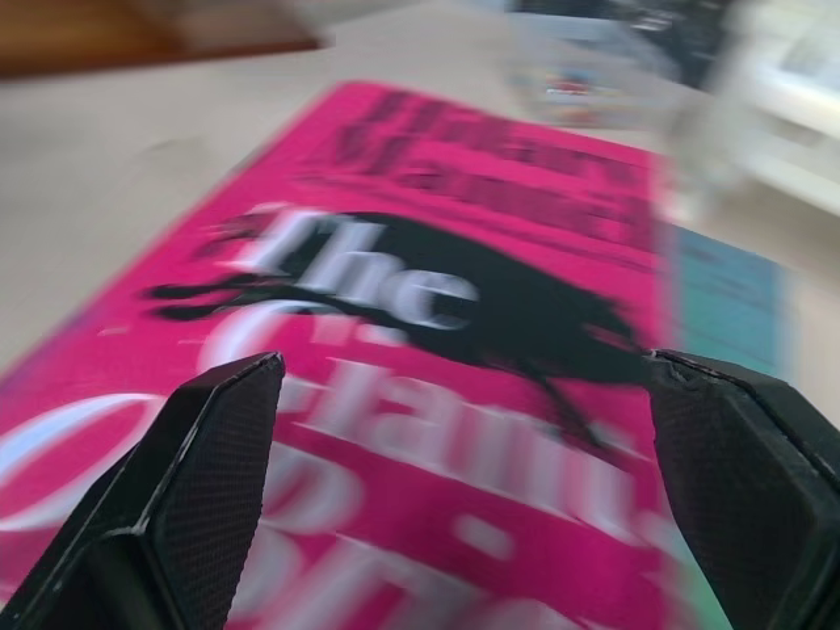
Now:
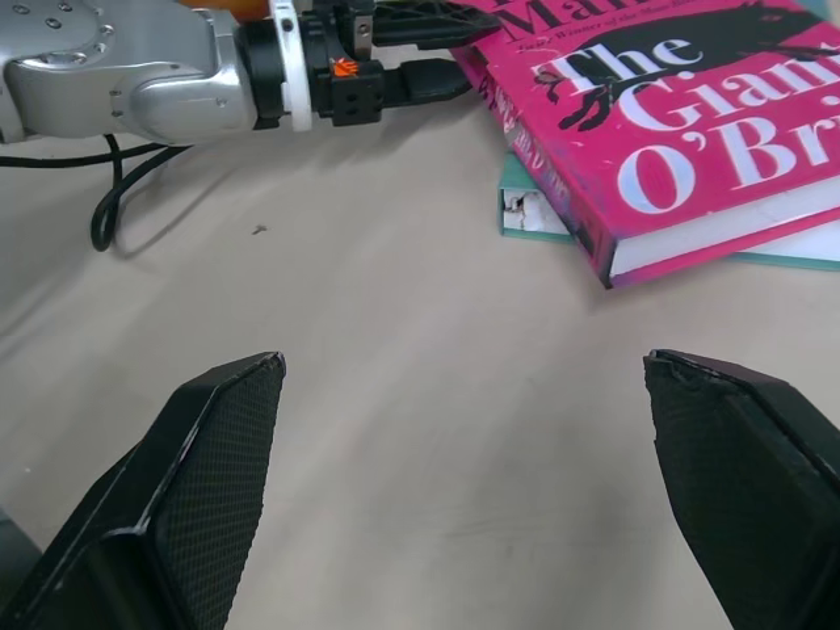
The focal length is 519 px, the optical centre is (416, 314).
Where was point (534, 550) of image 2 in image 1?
out of view
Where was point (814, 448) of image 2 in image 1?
on the gripper
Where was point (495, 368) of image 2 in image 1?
out of view
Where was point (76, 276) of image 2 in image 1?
out of view
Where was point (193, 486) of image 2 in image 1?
on the gripper
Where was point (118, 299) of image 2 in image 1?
out of view
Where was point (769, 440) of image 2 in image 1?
on the gripper
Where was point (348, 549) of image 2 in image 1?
out of view
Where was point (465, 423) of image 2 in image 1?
out of view
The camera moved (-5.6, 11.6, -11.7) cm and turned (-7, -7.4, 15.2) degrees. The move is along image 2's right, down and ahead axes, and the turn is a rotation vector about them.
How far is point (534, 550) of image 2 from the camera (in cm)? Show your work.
Match in image 1: out of view, so can't triangulate
Depth: about 18.3 cm
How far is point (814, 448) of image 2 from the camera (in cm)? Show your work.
Match in image 1: it moves with the camera, so can't triangulate
Depth: about 6.2 cm
